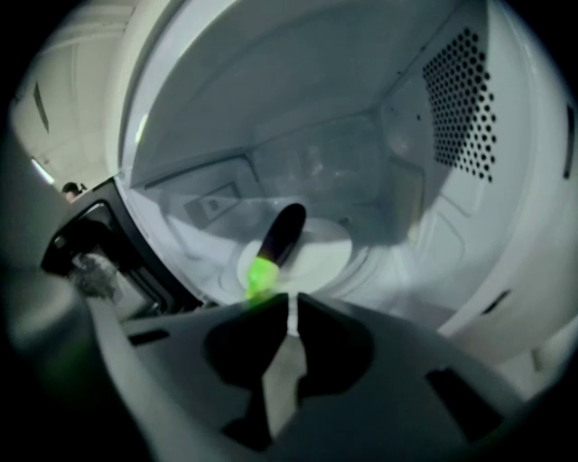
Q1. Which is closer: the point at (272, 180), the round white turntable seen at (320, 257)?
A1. Depth-wise, of the point at (272, 180) and the round white turntable seen at (320, 257), the nearer is the round white turntable seen at (320, 257).

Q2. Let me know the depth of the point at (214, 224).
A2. The point at (214, 224) appears at a camera distance of 240 millimeters.

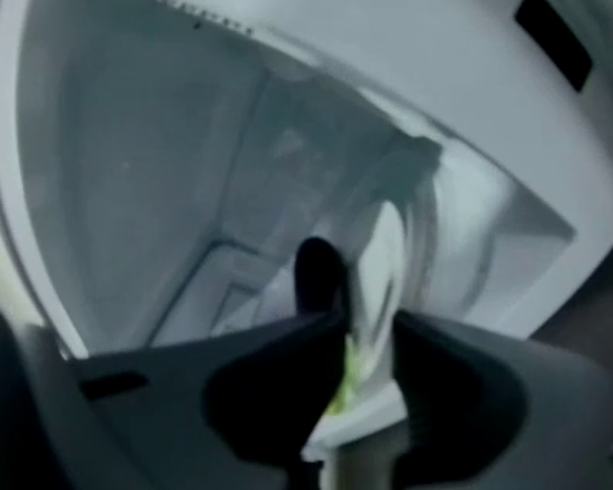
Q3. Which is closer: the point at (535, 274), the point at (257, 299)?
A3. Depth-wise, of the point at (535, 274) and the point at (257, 299), the nearer is the point at (535, 274).

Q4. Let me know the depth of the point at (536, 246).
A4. The point at (536, 246) appears at a camera distance of 53 millimeters.

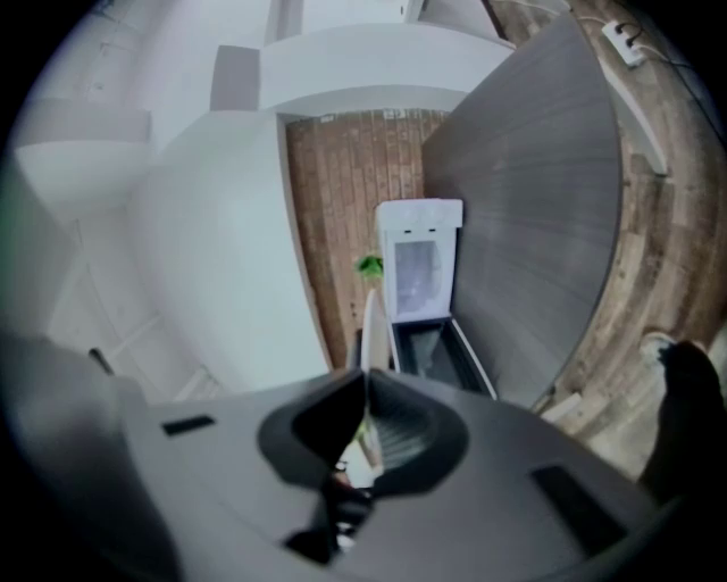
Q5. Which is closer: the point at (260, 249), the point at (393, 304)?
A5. Depth-wise, of the point at (260, 249) and the point at (393, 304), the nearer is the point at (393, 304).

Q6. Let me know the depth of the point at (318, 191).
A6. The point at (318, 191) appears at a camera distance of 775 millimeters.

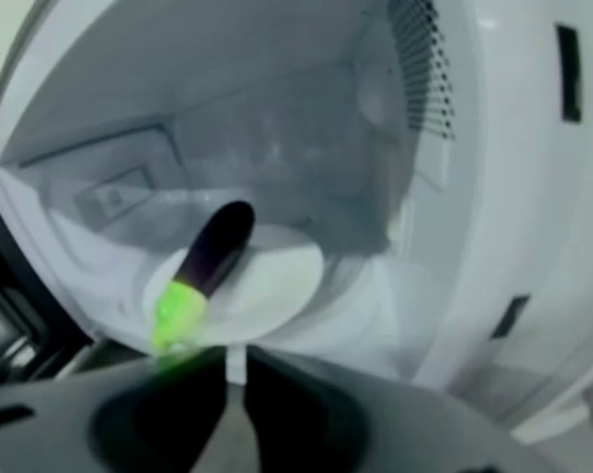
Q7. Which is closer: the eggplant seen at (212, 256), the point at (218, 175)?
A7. Depth-wise, of the eggplant seen at (212, 256) and the point at (218, 175), the nearer is the eggplant seen at (212, 256).

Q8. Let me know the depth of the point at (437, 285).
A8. The point at (437, 285) appears at a camera distance of 87 millimeters.

